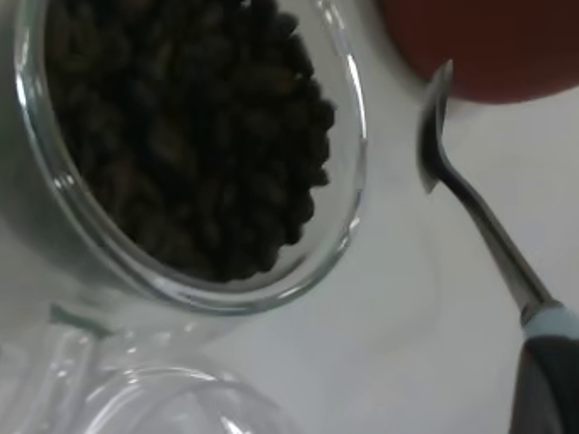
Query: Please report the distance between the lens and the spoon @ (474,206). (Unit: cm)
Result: 39.0 centimetres
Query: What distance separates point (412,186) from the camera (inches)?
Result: 14.4 inches
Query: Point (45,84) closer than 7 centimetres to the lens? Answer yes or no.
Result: no
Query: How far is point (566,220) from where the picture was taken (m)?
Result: 0.432 metres
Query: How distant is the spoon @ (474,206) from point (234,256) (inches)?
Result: 7.6 inches
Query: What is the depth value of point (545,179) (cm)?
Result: 42.7 centimetres
